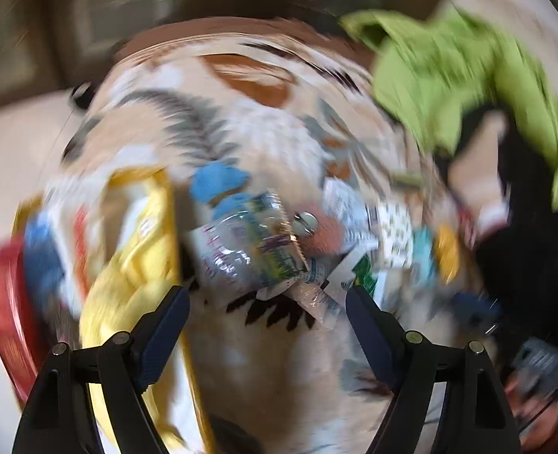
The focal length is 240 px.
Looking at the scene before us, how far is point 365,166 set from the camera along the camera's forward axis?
11.42 inches

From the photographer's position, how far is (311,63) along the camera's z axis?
352mm

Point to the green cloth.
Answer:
[454, 76]

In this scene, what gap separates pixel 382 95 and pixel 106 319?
0.467 metres

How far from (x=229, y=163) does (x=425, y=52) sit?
474 millimetres

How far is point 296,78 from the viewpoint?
0.987 ft

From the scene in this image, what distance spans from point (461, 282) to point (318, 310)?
0.241m

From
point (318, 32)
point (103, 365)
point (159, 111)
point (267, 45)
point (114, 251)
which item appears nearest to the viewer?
point (103, 365)

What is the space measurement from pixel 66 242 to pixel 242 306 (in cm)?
15.1

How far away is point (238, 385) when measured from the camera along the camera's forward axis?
0.539 feet

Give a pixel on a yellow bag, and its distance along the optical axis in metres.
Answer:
(138, 257), 0.136 metres

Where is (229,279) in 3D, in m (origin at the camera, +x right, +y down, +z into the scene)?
(-0.037, 0.039, 0.174)

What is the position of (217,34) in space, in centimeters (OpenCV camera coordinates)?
(-10.6, -34.6, 32.1)

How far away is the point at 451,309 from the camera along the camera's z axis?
253mm

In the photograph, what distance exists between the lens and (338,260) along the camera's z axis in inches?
8.03

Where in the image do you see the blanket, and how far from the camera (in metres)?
(279,378), 0.174 metres

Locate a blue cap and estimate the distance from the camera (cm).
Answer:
(218, 181), 19.2 cm

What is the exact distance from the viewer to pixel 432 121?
1.059 ft

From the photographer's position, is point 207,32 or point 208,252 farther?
point 207,32

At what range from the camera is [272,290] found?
0.183 m

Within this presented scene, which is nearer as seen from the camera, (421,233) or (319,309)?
(319,309)
